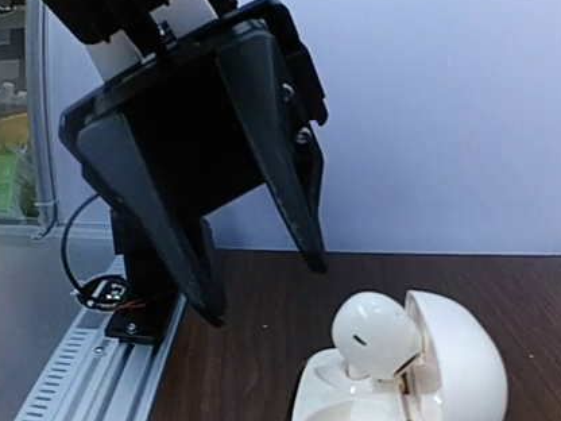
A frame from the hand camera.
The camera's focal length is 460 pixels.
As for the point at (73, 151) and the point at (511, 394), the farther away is the point at (511, 394).
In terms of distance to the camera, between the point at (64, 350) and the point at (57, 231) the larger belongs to the point at (57, 231).
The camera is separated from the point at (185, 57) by 0.153 m.
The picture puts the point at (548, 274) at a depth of 0.648 m.
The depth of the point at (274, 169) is 0.128 m.
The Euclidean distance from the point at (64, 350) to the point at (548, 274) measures 0.703 m.
